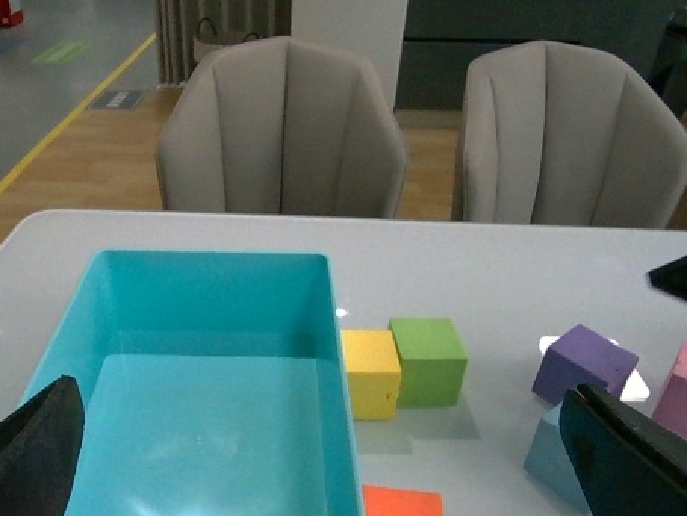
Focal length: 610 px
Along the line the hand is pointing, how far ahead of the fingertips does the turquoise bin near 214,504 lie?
0.251 meters
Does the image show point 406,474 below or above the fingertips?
Below
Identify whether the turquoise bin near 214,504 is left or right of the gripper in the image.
Left
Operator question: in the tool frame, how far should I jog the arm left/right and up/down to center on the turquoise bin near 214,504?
Left: 0.047 meters, down: 0.334 meters
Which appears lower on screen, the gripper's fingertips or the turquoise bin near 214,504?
The turquoise bin near 214,504
